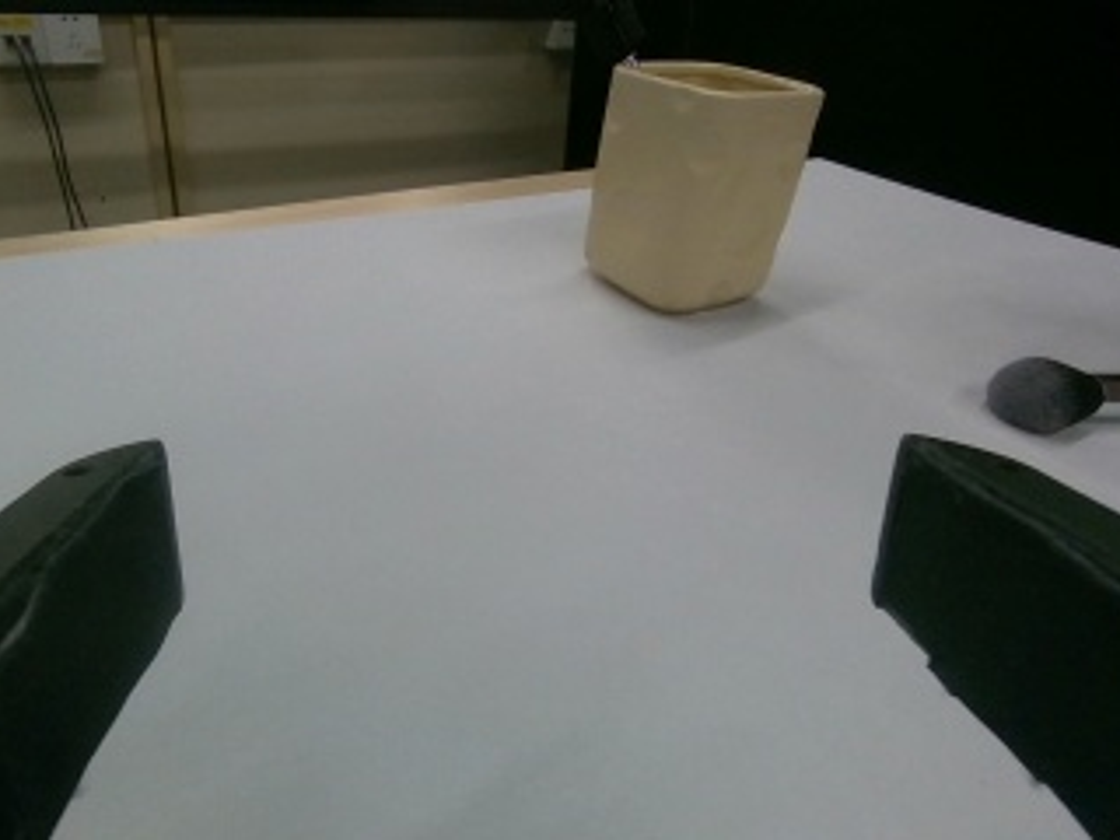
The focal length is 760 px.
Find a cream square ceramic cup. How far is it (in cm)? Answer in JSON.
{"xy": [705, 131], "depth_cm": 33.7}
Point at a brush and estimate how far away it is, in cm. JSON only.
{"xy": [1048, 393], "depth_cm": 31.2}
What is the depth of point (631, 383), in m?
0.332
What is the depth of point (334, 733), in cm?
18.2
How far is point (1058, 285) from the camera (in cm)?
46.8
